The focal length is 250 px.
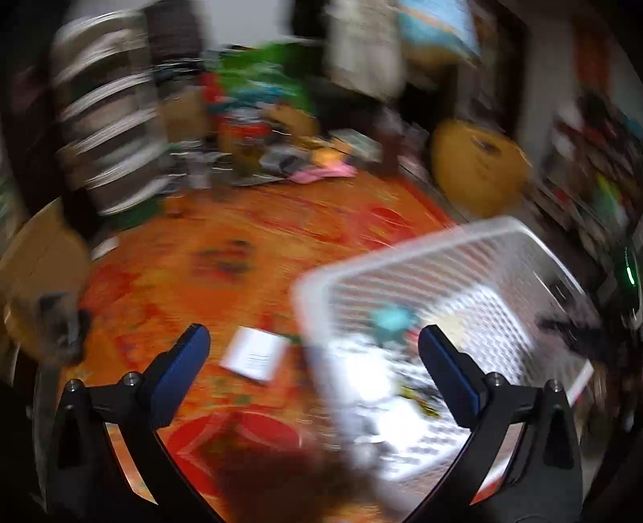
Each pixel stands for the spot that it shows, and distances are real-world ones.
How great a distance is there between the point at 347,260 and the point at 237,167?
39.7 centimetres

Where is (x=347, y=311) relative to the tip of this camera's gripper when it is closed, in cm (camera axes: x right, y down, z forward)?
(3.3, 2.3, 11.2)

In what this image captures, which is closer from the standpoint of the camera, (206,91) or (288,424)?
(288,424)

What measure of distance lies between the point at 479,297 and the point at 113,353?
58.2 centimetres

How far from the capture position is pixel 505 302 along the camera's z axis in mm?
290

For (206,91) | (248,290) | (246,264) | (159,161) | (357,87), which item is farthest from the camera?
(206,91)

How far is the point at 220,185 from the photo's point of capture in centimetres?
54.8

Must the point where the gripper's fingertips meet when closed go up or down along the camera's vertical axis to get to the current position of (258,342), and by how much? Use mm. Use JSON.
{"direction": "down", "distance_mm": 66}

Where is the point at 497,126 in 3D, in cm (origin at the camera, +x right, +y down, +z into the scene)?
(172.7, -120.9, 162.4)

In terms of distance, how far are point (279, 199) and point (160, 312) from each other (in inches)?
13.84

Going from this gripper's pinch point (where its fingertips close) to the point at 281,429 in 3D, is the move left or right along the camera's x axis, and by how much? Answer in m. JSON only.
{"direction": "left", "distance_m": 0.036}

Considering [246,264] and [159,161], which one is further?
[159,161]

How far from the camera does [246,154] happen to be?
22.67 inches

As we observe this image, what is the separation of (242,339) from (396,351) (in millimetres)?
178

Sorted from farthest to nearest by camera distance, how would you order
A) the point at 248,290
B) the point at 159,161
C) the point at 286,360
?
the point at 159,161 → the point at 248,290 → the point at 286,360

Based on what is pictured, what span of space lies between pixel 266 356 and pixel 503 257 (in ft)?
1.109

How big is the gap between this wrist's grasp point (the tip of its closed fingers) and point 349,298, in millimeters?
106

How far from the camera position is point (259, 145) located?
571mm

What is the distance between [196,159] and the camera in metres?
0.561

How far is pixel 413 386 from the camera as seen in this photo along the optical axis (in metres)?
0.223

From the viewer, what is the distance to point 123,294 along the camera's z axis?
0.370 metres

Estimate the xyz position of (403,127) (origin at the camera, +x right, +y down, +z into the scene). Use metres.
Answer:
(0.345, -0.491, 0.828)

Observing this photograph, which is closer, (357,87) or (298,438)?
(298,438)

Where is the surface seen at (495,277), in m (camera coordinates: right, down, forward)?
(0.271, 0.034, 0.298)

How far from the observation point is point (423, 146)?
36.81 inches

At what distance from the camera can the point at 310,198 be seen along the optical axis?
55.2 centimetres

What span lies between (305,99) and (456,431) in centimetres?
123.1
